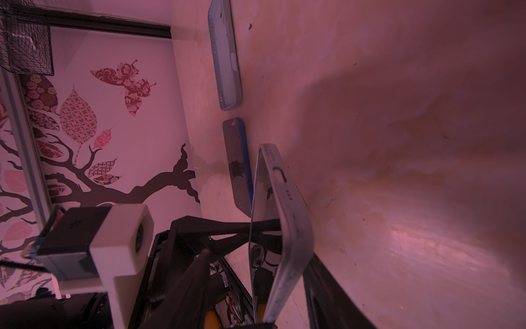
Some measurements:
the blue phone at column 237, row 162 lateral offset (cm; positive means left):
2.5
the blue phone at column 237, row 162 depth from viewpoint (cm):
29.2
